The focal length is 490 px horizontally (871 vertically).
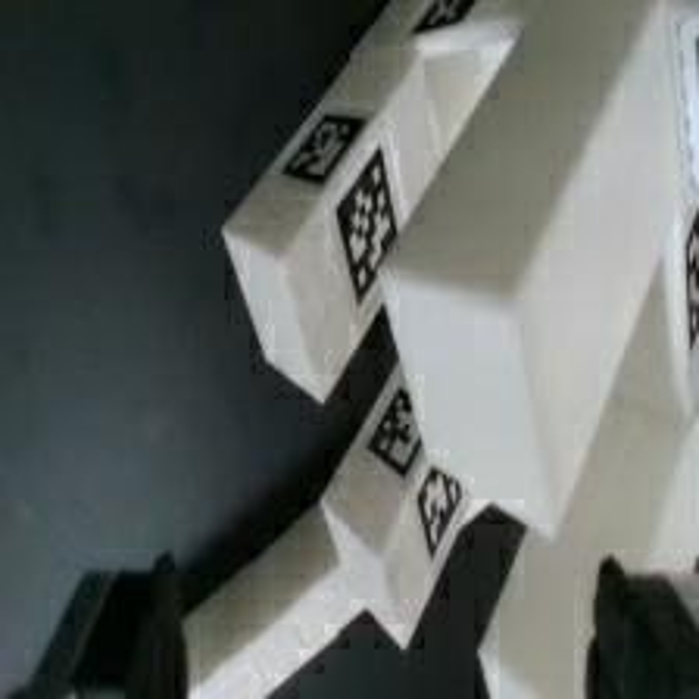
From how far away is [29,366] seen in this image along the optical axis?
0.20 meters

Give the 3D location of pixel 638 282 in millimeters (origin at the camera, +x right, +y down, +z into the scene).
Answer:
(63, -8, 110)

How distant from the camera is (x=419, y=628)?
0.917 ft

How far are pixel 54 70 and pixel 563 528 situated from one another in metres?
0.19

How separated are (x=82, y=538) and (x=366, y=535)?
134mm

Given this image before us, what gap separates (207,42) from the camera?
0.582 ft

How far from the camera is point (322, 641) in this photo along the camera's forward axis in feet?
0.75

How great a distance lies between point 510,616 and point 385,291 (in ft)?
0.25

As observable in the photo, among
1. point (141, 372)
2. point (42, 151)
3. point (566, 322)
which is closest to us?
point (566, 322)

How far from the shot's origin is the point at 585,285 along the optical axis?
97 mm

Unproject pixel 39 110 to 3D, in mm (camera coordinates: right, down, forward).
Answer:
(-111, -46, 174)

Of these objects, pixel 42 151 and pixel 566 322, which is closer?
pixel 566 322

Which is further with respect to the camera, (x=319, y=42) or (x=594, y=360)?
(x=319, y=42)

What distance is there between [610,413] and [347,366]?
10.8cm

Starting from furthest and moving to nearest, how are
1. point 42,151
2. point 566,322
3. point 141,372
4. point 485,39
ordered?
point 141,372
point 42,151
point 485,39
point 566,322

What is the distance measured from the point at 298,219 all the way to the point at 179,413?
9.9cm

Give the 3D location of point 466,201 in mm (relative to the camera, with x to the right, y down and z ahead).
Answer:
(23, -17, 102)

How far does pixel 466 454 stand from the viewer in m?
0.11

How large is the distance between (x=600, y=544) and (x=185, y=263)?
158 mm

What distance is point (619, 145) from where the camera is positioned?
0.10 meters

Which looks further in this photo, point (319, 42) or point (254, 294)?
point (319, 42)

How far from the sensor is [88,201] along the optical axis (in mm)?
185

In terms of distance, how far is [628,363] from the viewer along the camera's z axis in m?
0.15
